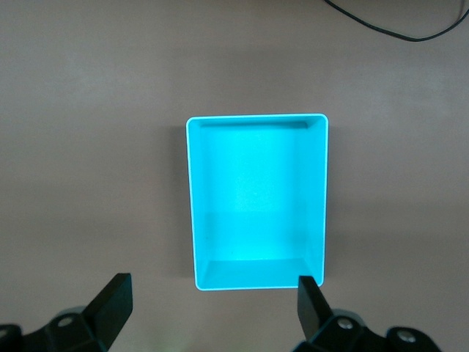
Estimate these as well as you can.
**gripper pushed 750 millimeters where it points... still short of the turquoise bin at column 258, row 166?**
no

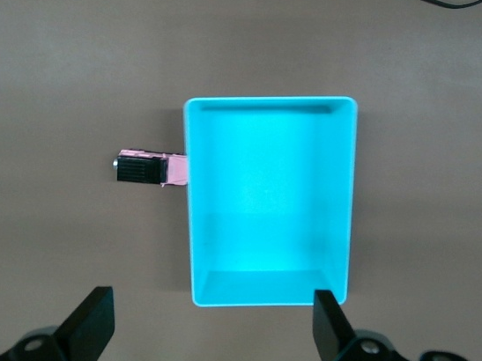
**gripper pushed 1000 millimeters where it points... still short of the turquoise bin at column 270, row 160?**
no

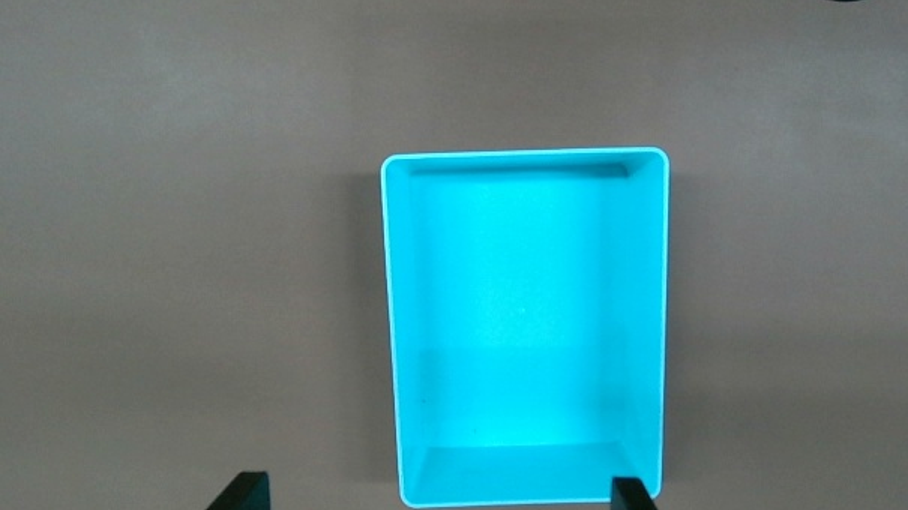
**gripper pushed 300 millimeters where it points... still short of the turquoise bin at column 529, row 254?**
yes

